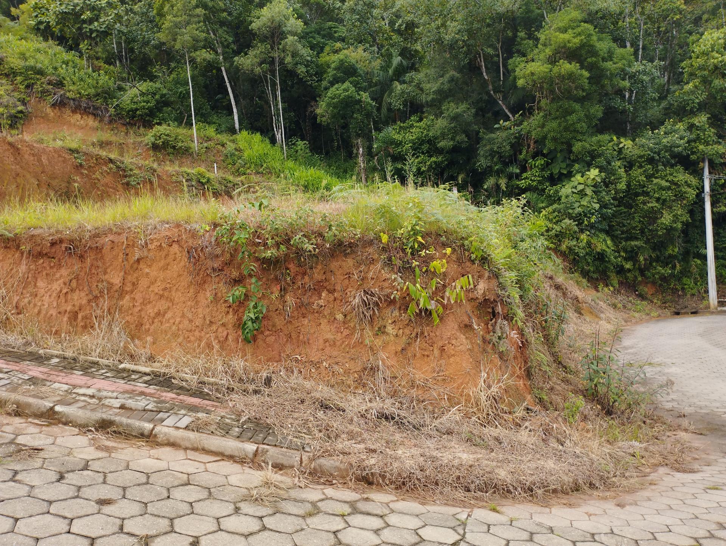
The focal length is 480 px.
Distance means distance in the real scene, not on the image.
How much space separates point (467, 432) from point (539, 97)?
18118mm

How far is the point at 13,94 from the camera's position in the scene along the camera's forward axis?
60.5 ft

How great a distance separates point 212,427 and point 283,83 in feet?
83.2

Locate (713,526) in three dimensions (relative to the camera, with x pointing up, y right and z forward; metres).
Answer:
(-1.69, 2.34, 3.20)

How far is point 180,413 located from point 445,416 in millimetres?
2251

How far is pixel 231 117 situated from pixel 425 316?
76.9 ft

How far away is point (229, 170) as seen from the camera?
846 inches

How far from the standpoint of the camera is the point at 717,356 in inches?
376

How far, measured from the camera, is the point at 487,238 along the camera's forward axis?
517 cm

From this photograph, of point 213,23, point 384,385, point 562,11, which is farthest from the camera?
point 213,23

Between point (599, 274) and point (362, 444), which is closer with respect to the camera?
point (362, 444)

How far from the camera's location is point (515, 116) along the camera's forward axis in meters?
20.5

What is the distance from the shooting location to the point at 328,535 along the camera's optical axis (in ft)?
8.89

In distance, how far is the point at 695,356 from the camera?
9578 mm

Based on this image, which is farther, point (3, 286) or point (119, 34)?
point (119, 34)

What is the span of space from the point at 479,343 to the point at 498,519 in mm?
1894

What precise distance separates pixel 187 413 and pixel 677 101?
24.4 metres

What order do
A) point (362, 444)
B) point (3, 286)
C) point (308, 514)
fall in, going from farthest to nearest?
point (3, 286), point (362, 444), point (308, 514)

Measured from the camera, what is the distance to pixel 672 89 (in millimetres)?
22469

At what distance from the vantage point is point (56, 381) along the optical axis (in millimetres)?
4500

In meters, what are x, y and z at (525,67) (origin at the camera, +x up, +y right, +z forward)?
(7.89, 6.22, 18.34)

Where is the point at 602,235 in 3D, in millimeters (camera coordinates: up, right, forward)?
(1498, 9502, 18969)

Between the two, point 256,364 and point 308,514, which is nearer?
point 308,514
